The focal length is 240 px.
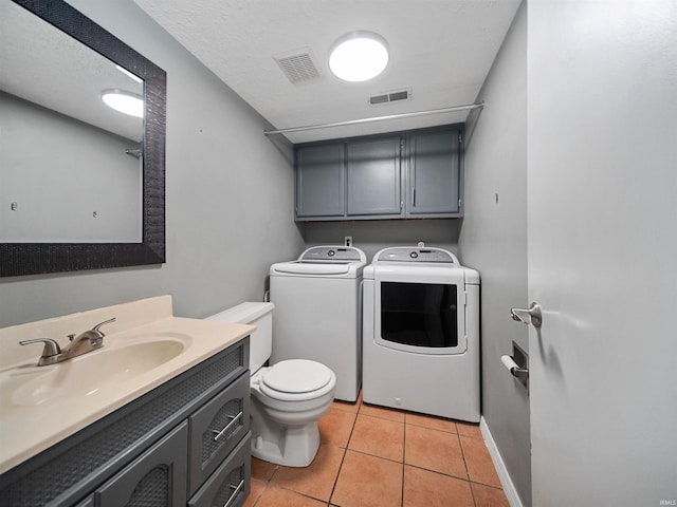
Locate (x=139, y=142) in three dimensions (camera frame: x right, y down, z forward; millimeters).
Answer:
(-930, -520, 1097)

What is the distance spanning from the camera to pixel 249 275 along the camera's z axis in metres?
1.85

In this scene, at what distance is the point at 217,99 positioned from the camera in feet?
5.03

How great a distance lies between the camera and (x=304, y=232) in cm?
285

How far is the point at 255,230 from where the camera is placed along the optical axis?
1.93m

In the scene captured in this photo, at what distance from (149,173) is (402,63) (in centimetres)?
155

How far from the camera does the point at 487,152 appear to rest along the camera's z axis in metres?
1.50

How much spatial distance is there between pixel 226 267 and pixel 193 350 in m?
0.85

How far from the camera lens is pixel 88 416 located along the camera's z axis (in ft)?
1.70

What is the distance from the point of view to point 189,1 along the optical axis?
1061mm

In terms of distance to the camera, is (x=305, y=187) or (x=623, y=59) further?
(x=305, y=187)

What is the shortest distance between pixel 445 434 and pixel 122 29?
9.26 feet

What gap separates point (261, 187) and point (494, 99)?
172 centimetres

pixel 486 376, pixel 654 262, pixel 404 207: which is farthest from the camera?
pixel 404 207

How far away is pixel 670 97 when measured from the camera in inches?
11.4

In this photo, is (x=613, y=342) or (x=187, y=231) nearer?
(x=613, y=342)

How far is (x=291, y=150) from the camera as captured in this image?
8.15ft

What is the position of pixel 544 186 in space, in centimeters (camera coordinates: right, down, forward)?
(51, -17, 59)

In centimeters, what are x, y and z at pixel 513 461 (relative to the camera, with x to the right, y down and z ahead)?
(84, 100, 113)

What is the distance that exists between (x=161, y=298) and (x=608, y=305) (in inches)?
61.2

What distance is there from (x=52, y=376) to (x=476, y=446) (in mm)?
2097

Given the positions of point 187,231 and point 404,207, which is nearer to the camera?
point 187,231

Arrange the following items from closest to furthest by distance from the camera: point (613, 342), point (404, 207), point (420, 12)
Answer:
point (613, 342)
point (420, 12)
point (404, 207)
